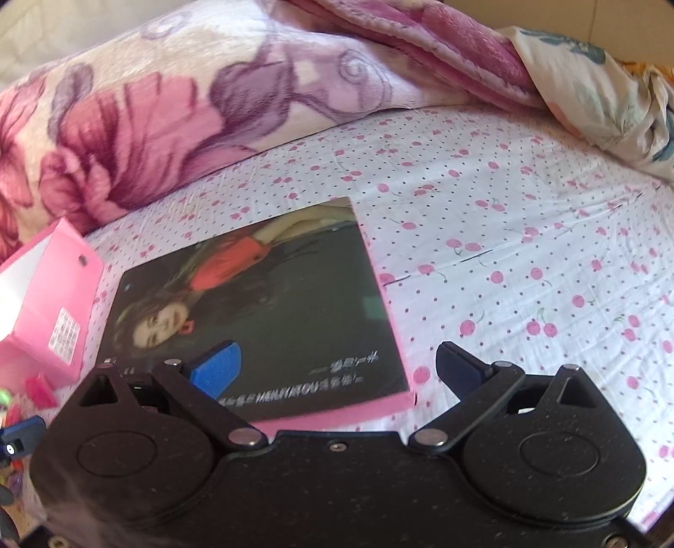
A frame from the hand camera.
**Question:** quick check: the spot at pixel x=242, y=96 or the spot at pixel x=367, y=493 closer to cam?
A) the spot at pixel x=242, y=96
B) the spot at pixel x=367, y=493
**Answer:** B

